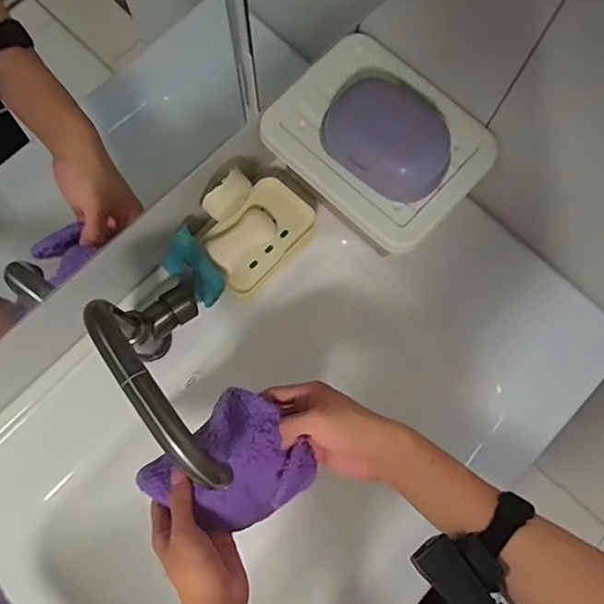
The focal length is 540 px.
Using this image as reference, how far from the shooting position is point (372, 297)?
2.363ft

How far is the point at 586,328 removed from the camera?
2.143 ft

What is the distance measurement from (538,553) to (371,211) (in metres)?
0.329

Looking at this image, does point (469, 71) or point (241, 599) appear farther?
point (469, 71)

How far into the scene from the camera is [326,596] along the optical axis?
569mm

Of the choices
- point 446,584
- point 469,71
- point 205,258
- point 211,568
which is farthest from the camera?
point 205,258

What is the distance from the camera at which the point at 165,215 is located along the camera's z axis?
59.6cm

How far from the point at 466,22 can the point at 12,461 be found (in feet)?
2.322

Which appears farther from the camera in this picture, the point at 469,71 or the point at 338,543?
the point at 338,543

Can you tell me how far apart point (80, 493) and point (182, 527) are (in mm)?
241

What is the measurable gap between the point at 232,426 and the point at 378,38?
1.414 ft

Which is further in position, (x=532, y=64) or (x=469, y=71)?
(x=469, y=71)

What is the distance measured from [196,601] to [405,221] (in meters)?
0.387

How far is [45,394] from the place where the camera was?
2.304 feet

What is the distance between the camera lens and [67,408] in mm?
709

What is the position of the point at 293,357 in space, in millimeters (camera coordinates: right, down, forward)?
(-12, 79, 771)

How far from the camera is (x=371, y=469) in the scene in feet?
1.543

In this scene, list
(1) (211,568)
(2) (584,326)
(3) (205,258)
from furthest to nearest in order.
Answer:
(2) (584,326)
(3) (205,258)
(1) (211,568)

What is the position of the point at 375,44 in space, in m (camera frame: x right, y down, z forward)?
(0.079, -0.277, 0.583)

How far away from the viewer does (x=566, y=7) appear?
1.341ft

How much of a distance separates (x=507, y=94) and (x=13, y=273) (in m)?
0.462

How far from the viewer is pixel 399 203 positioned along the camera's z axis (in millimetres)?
549

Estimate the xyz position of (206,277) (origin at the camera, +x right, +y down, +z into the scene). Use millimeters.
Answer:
(-104, -27, 593)
